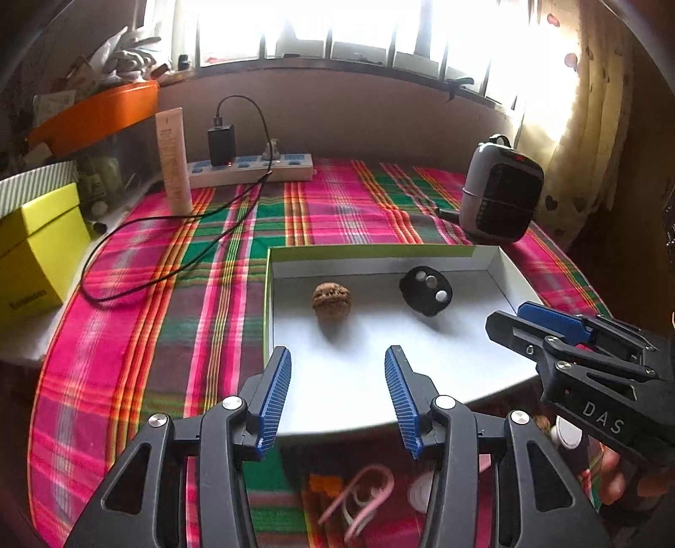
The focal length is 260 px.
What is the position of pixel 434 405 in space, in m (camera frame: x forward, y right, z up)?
(0.073, 0.031, -0.038)

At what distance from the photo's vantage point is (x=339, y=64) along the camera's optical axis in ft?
1.31

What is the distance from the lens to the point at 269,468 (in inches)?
4.81

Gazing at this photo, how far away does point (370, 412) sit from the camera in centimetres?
15.3

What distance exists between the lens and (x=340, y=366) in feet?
0.58

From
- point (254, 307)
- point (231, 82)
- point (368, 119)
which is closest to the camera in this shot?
point (254, 307)

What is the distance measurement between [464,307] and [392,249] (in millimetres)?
88

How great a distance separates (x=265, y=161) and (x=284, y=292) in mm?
286

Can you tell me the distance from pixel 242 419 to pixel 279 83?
57.2 centimetres

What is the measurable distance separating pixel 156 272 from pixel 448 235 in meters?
0.35

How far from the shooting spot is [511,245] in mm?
329

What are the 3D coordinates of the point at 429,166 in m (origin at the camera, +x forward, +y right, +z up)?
(0.584, 0.234, 0.304)

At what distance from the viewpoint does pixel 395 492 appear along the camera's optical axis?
11.6 centimetres

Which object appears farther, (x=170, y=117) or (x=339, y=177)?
(x=339, y=177)

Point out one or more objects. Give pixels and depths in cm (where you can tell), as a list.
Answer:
- shallow white tray (273,293)
- walnut (331,300): 19.2 cm

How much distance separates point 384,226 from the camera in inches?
12.33

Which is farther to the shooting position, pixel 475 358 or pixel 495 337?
pixel 475 358

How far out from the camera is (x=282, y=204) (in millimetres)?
328
